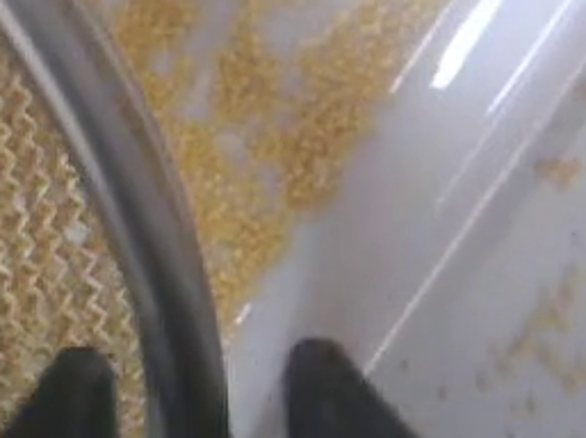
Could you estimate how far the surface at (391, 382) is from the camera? 6.2 inches
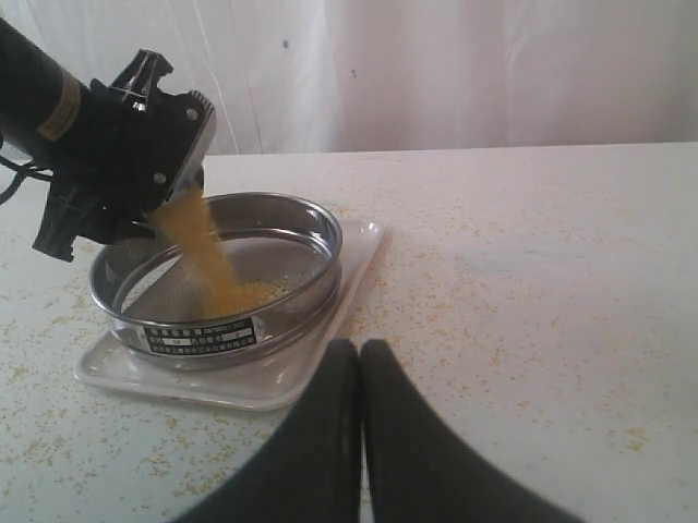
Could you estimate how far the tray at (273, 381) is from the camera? 14.9 inches
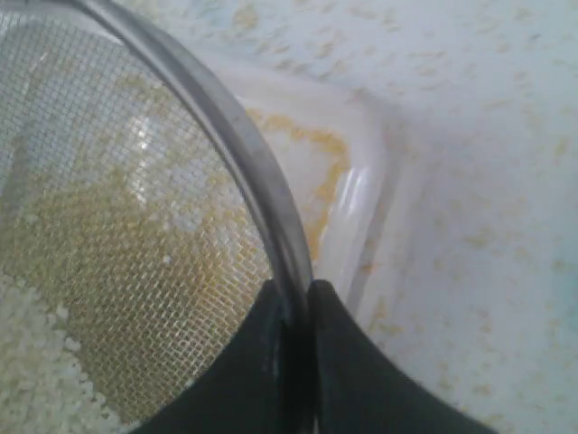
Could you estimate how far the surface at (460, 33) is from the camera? 6.9 inches
